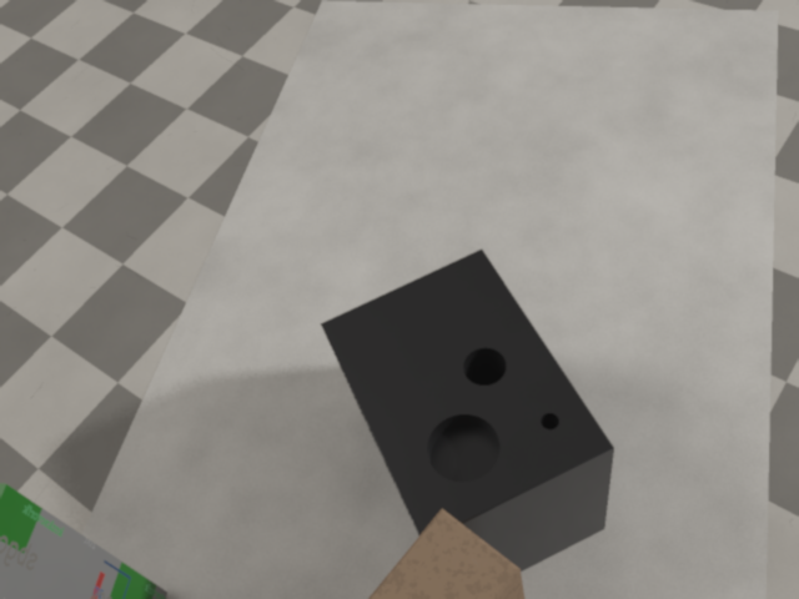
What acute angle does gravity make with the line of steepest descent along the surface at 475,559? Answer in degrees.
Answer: 90
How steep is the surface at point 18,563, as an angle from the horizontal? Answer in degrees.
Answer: 90
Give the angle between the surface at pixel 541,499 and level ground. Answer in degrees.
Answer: 90
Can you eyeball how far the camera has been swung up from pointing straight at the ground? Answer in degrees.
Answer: 35
